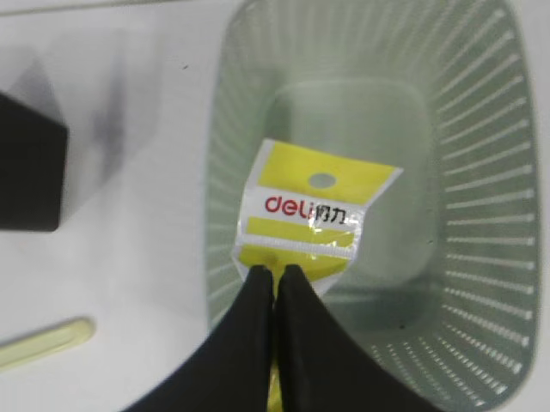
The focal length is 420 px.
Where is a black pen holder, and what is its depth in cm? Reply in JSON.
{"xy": [26, 172], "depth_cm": 25.8}
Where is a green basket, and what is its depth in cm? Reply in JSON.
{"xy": [481, 258], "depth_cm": 23.5}
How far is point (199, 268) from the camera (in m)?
0.28
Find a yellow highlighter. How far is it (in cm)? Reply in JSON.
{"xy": [43, 342], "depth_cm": 27.9}
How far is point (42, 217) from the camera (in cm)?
27.7
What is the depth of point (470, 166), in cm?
24.7
